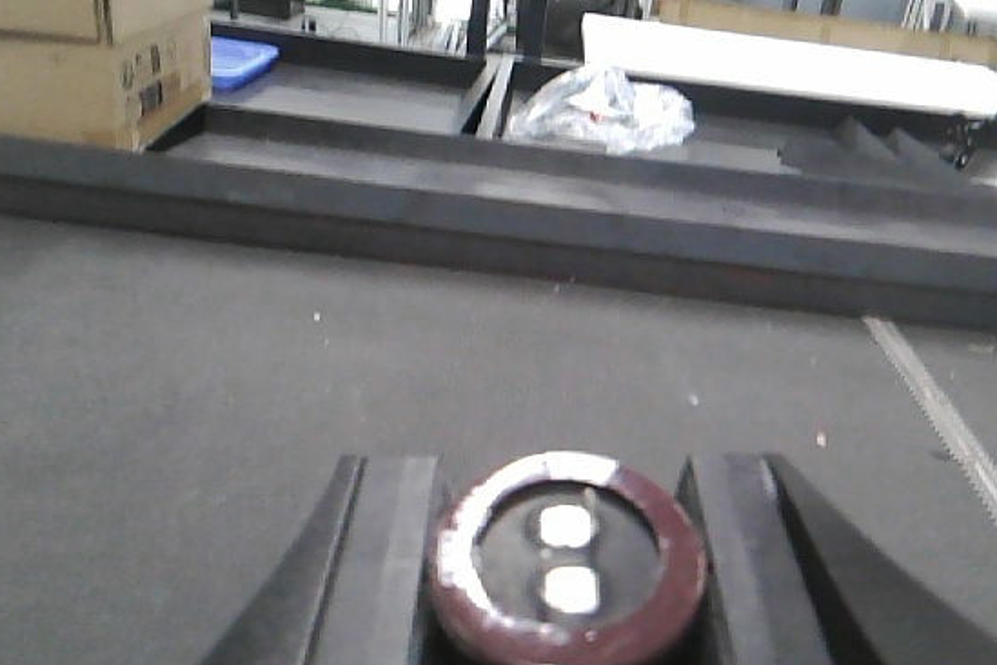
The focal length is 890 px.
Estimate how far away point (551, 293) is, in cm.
79.3
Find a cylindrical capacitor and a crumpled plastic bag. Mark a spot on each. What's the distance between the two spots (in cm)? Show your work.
Cylindrical capacitor: pixel (565, 567), depth ≈ 8.9 cm
Crumpled plastic bag: pixel (602, 108), depth ≈ 147.0 cm
Difference in the image plane ≈ 31.6 cm
Depth difference = 147.0 - 8.9 = 138.1 cm
Distance = √(difference in the image plane² + depth difference²) = √(31.6² + 138.1²) = 141.7 cm
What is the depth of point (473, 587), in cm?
8.6
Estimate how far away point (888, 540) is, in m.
0.558
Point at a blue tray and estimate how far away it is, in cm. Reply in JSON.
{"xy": [244, 60], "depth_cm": 159.6}
